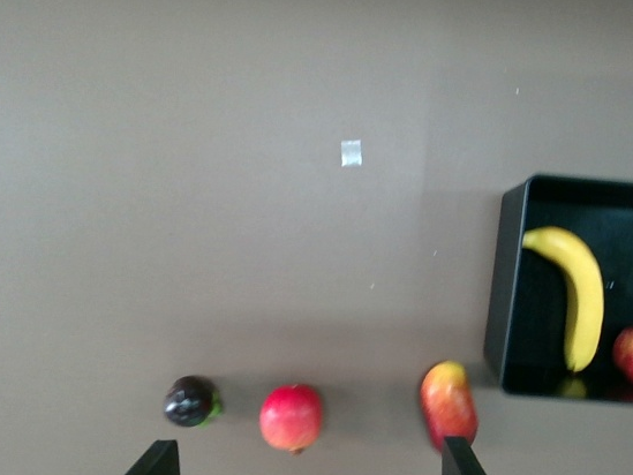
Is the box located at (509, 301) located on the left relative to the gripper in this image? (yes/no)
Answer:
No
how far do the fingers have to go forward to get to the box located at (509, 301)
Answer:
0.321 m
